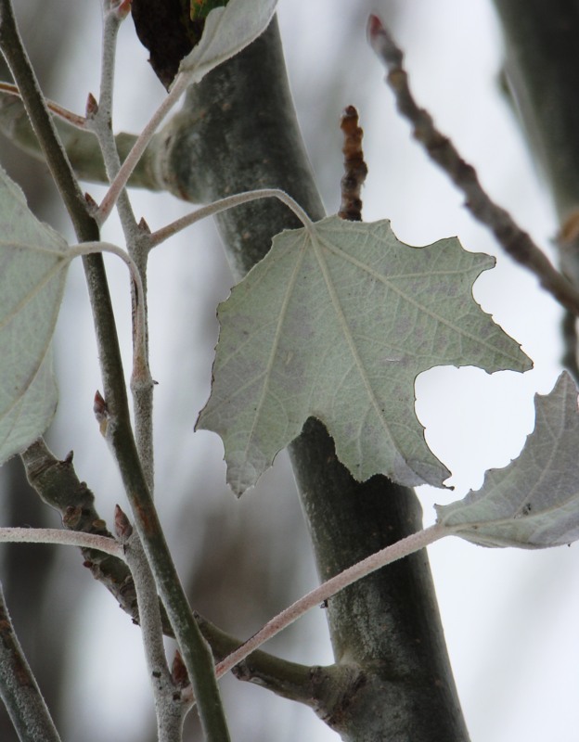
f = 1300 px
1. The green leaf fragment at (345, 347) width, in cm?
Roughly 6.0 cm.
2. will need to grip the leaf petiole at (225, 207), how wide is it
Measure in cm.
0.2 cm, roughly.
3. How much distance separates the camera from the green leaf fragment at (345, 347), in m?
Approximately 0.278 m.
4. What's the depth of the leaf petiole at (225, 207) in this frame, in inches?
That's 10.5 in.
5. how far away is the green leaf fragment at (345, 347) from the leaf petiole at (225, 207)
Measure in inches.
About 1.6 in.
